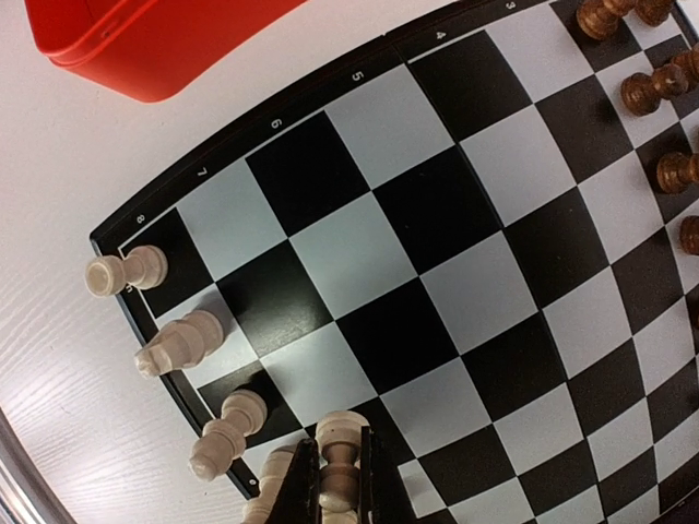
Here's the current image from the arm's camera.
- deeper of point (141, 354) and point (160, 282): point (160, 282)
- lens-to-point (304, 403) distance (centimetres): 13
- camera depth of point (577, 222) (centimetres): 11
